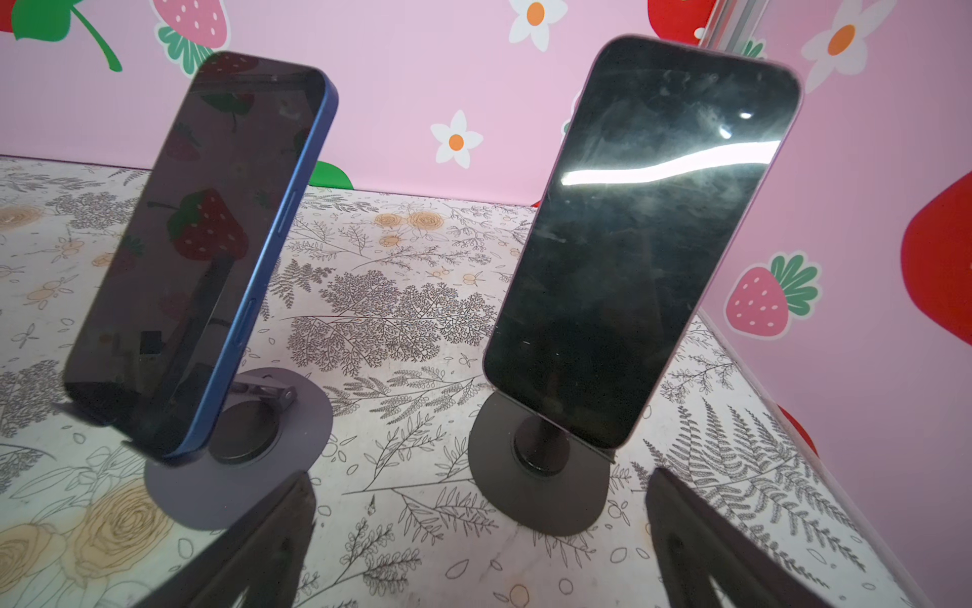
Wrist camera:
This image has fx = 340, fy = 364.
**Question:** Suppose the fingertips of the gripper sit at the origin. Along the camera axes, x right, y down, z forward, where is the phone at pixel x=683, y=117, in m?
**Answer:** (0.074, -0.110, 0.028)

